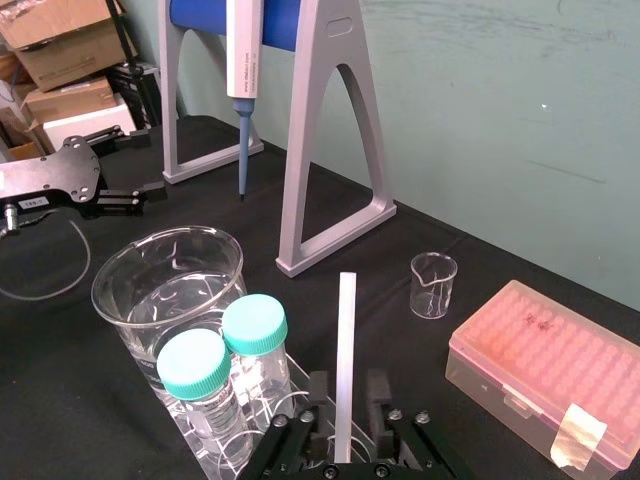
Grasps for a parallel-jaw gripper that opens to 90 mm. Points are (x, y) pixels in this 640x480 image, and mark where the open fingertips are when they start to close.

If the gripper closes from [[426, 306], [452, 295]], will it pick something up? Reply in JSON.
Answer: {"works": false, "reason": "too_narrow"}

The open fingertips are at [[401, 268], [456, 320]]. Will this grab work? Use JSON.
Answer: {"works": true}

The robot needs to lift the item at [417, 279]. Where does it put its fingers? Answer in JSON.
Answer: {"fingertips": [[396, 285], [464, 296]]}

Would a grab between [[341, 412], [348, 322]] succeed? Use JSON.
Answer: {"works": false, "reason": "blocked"}

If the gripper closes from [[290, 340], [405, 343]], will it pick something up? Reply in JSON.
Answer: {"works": true}

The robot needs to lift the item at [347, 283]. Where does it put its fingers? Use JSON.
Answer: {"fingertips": [[314, 346], [379, 347]]}

